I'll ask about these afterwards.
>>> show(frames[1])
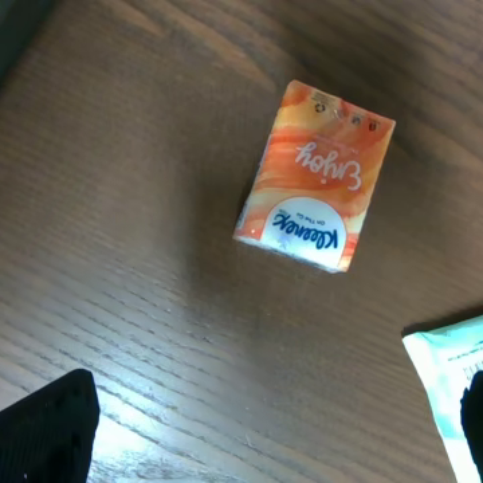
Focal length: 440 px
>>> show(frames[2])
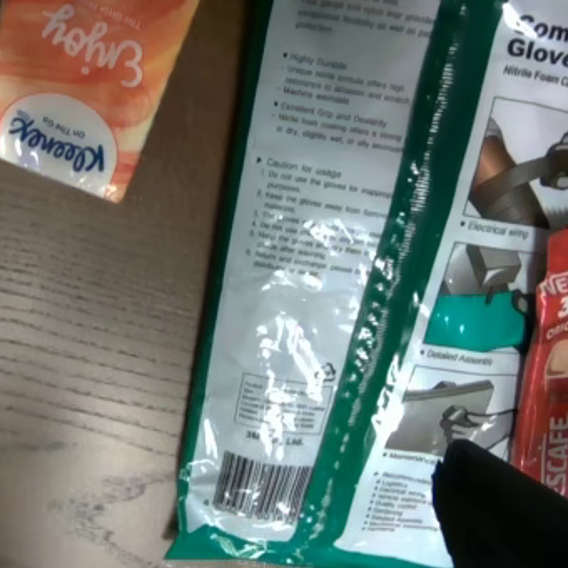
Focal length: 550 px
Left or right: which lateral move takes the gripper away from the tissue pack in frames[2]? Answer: right
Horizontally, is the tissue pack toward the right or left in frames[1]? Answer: right
